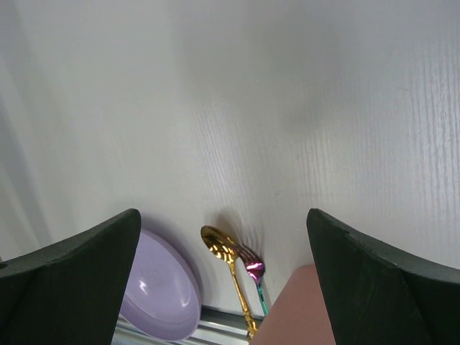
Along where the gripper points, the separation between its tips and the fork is 0.052 meters.
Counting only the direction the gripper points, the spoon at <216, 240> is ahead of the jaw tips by 0.073 meters.
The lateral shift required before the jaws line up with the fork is 0.033 meters to the right.
